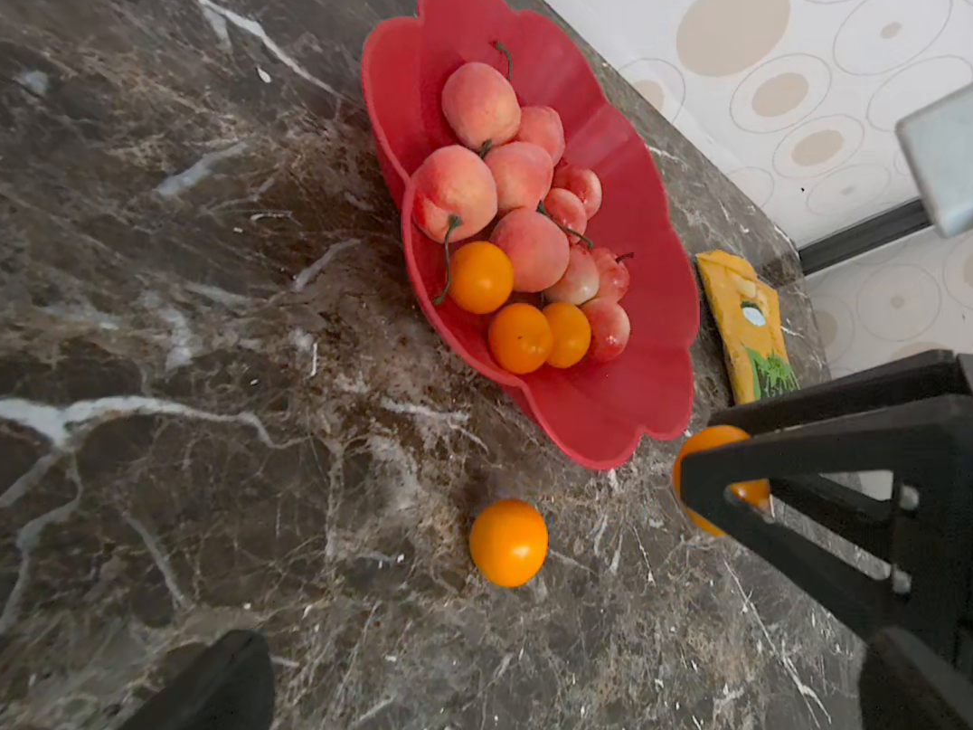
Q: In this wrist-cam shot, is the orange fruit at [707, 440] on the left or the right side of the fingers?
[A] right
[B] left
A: A
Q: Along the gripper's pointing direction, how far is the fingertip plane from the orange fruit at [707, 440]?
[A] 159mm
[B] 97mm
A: B
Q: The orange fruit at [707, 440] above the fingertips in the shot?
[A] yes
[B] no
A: A
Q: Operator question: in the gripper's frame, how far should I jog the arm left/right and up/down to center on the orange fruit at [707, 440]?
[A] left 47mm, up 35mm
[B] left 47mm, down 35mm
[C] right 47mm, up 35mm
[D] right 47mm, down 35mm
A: D
